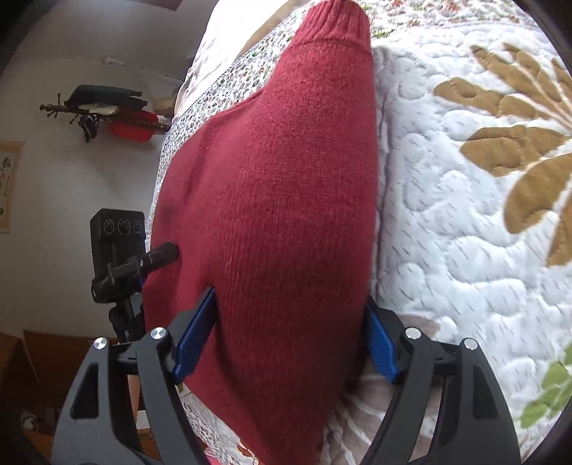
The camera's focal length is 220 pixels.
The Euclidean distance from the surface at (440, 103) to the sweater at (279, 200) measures 104 mm.
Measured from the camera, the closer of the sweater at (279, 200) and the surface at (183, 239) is the sweater at (279, 200).
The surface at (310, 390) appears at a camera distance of 86 mm.
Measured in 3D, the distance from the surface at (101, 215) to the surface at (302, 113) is 252 mm.
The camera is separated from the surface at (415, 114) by 92 mm.
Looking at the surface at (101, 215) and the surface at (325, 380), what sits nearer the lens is the surface at (325, 380).
